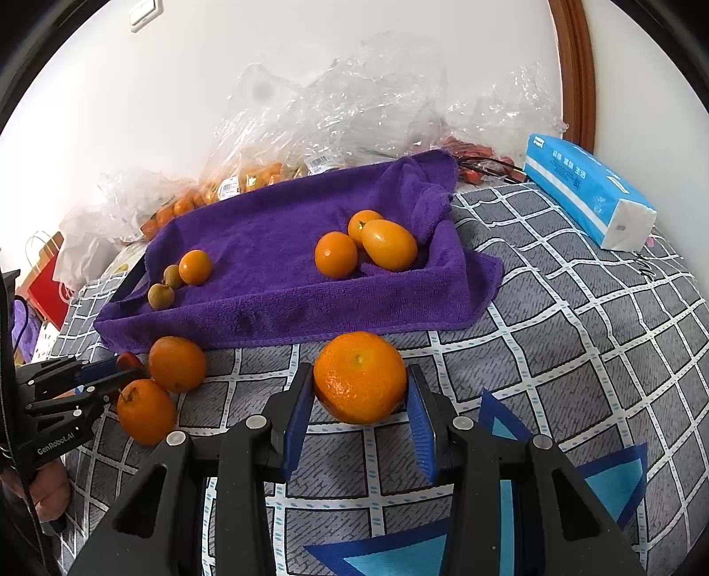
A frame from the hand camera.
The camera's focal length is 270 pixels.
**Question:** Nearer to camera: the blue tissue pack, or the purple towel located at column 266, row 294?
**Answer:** purple towel

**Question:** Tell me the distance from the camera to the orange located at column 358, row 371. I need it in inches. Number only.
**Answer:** 4

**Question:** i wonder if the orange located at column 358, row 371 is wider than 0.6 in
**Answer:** Yes.

